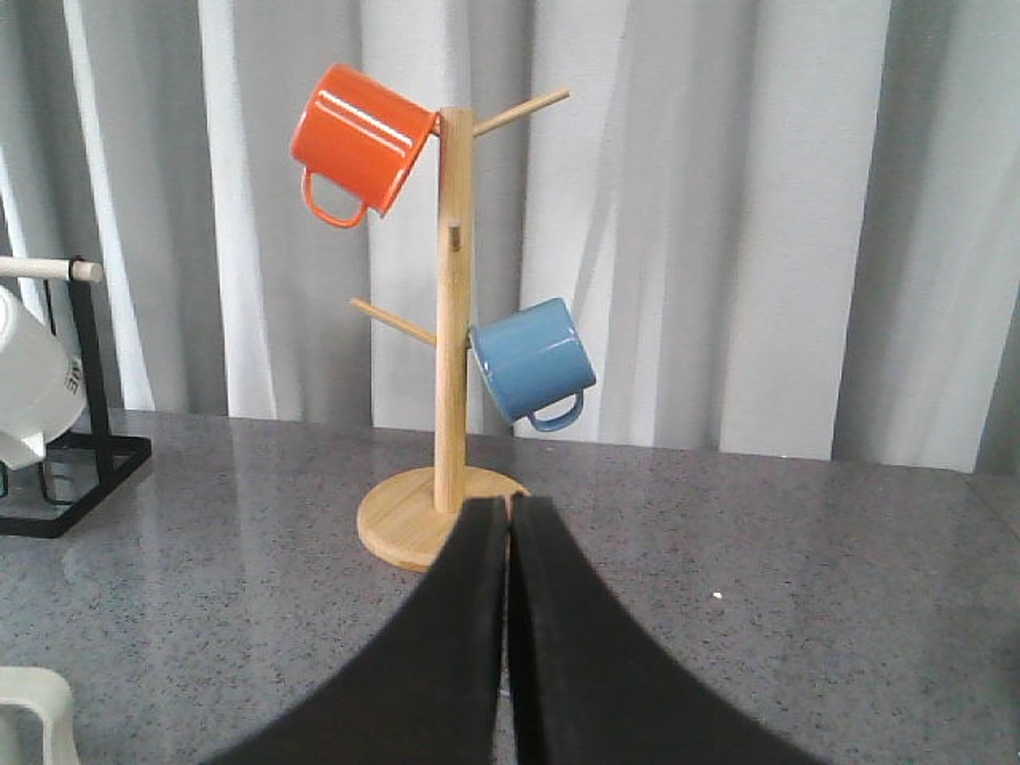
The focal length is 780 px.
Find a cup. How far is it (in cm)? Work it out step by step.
Pixel: (359, 136)
Edges: (298, 123), (405, 179)
Size in pixels = √((405 − 298)² + (179 − 123)²) = 121 px
Physical size ≈ 7.1 cm
Distance = focal length × physical size ÷ size in pixels = 780 × 7.1 ÷ 121 = 45.8 cm
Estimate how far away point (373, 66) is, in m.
0.63
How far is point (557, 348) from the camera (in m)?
0.50
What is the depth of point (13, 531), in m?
0.53
